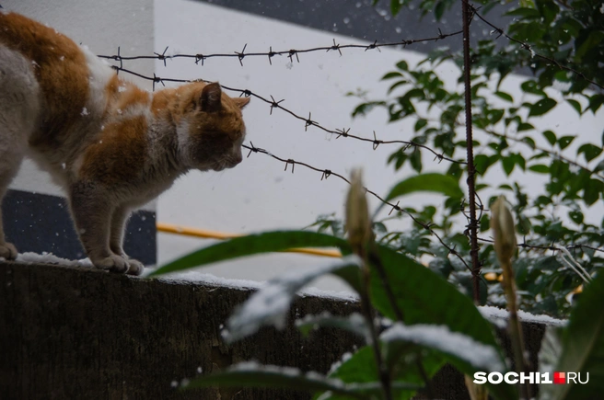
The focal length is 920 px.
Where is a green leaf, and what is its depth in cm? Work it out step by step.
Pixel: (250, 247)
Edges: (149, 275), (344, 240)
Size in pixels = √((344 - 149)² + (275 - 240)²) = 198 px
Actual size ≈ 18.0 cm
Depth = focal length × actual size / size in pixels = 920 × 18.0 / 198 = 83.6 cm
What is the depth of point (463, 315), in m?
0.868
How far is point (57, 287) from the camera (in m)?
1.146
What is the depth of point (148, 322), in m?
1.203
